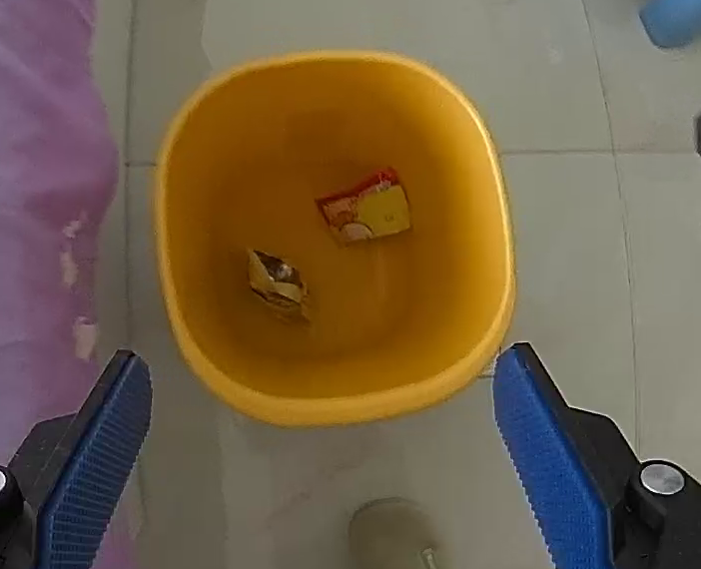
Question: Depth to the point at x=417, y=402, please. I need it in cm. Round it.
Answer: Approximately 36 centimetres

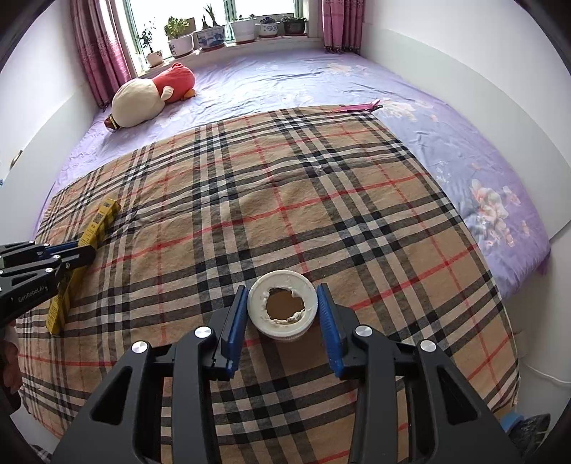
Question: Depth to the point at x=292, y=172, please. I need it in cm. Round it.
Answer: Approximately 19 centimetres

